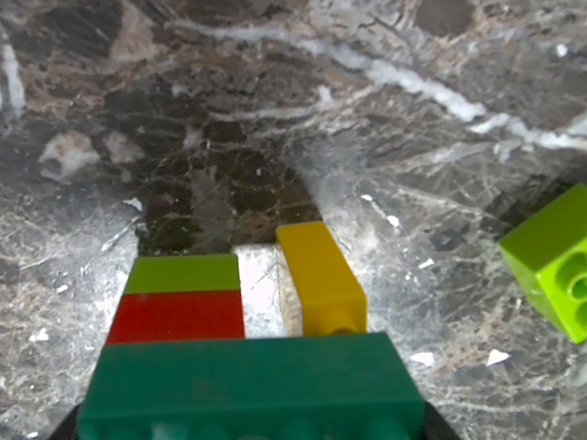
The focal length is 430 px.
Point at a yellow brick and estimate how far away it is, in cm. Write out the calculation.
Position in the image: (328, 289)
Edges: (295, 287), (351, 271)
Span in pixels = √((351 − 295)² + (287 − 271)²) = 58 px
True span ≈ 1.5 cm
Distance from the camera = focal length × true span ÷ span in pixels = 430 × 1.5 ÷ 58 = 11.1 cm
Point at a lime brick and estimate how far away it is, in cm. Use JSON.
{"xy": [578, 254], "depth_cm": 12.6}
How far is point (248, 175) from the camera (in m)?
0.130
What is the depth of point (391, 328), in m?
0.152
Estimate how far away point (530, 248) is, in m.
0.135
